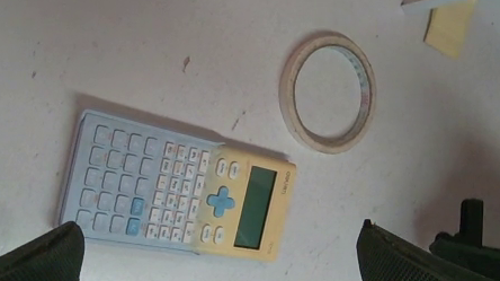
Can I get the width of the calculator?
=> 7.6 centimetres.
